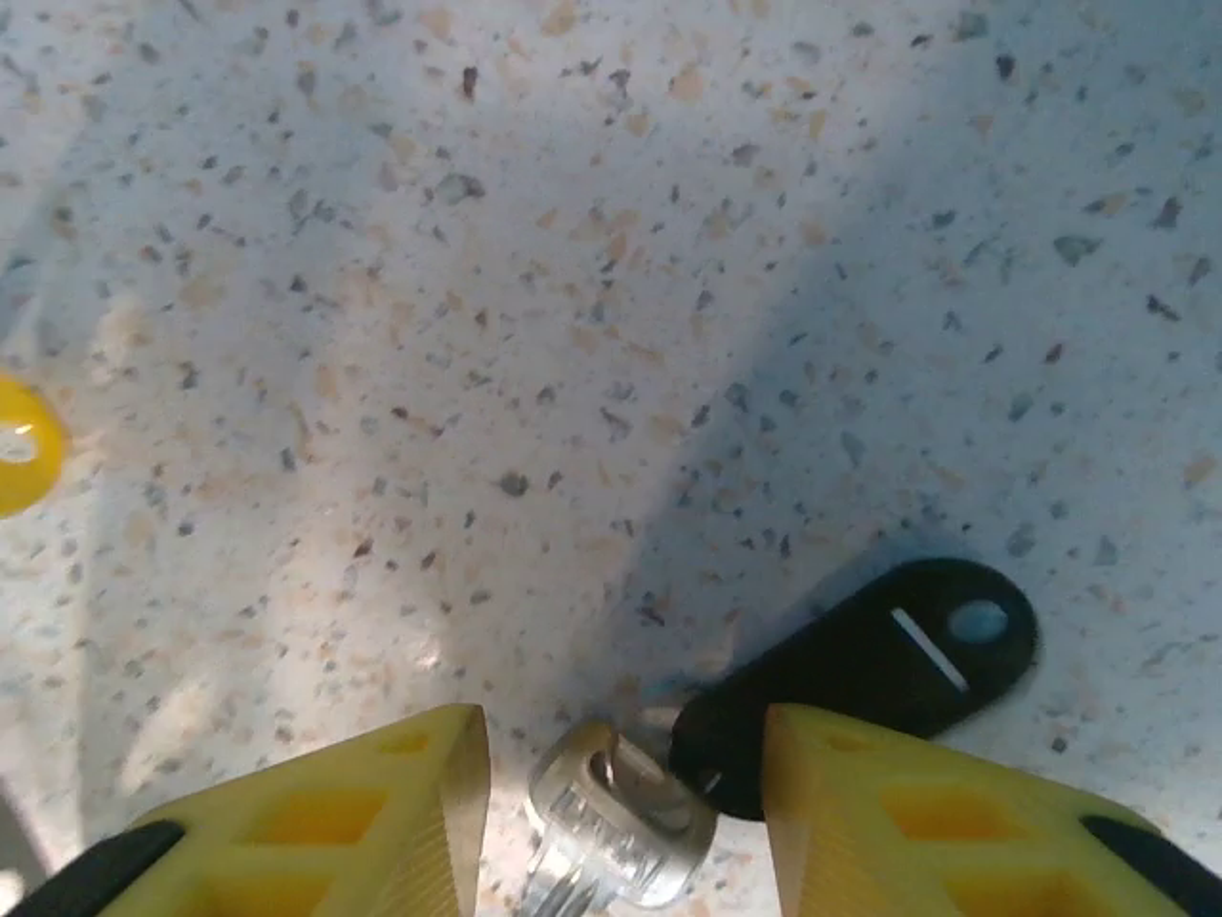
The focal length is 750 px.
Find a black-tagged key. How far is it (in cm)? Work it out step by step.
Pixel: (869, 673)
Edge pixels: (692, 786), (1018, 590)
Apparent size = √((1018 − 692)² + (786 − 590)²) = 380 px
True size ≈ 4.7 cm
Depth = focal length × true size / apparent size = 750 × 4.7 / 380 = 9.3 cm
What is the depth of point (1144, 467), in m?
0.087
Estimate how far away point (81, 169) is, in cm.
9.5
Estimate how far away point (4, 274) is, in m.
0.099
